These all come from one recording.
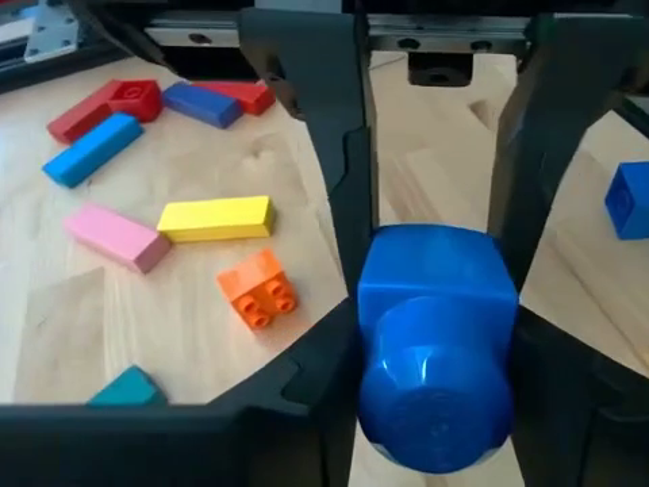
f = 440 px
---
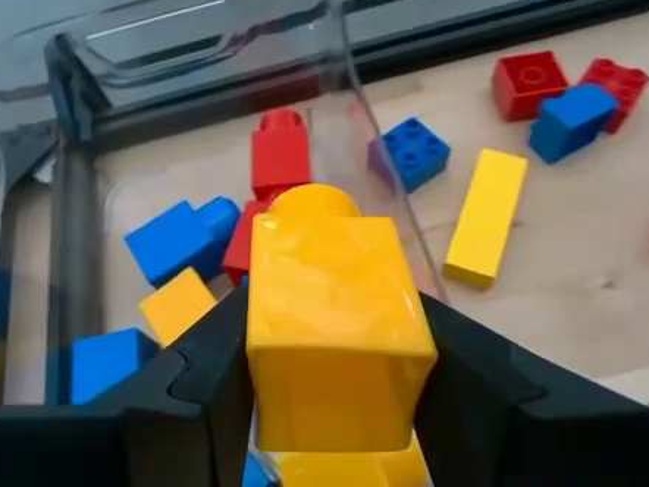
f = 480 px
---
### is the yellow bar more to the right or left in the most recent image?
Right.

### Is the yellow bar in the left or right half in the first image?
Left.

